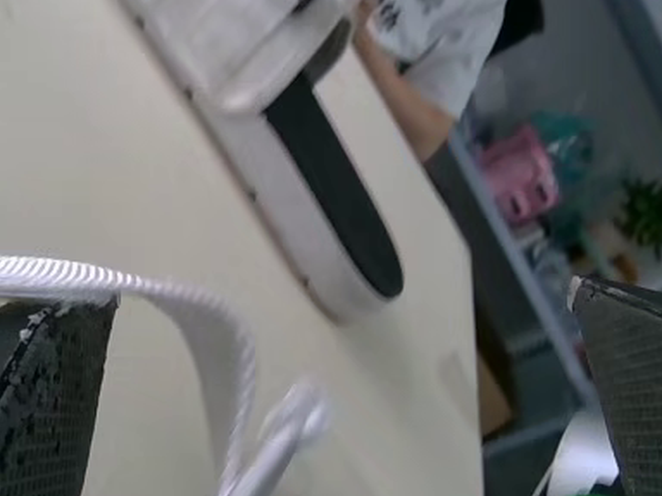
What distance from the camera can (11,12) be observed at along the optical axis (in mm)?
202

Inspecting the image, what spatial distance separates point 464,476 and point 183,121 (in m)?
0.248

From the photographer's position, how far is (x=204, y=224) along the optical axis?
0.826 feet

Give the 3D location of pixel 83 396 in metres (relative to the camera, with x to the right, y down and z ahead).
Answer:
(-0.032, 0.019, 0.084)

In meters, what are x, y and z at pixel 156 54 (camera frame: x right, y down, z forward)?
(-0.072, -0.080, 0.276)

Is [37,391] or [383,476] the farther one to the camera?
[383,476]

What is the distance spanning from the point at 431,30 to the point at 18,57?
901mm

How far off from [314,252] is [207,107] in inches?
3.02

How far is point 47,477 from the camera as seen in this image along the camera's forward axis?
0.073 meters

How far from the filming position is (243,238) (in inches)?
10.83

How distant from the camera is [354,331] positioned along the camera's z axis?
0.335m

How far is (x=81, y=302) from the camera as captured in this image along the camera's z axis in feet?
0.278

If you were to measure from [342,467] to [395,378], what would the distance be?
10.2 cm

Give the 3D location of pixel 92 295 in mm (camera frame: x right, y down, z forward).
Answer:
(-32, 6, 89)

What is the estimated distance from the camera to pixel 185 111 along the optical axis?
27.6 centimetres

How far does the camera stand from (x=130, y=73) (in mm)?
252

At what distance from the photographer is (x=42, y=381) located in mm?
71

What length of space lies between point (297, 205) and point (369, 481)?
4.64 inches
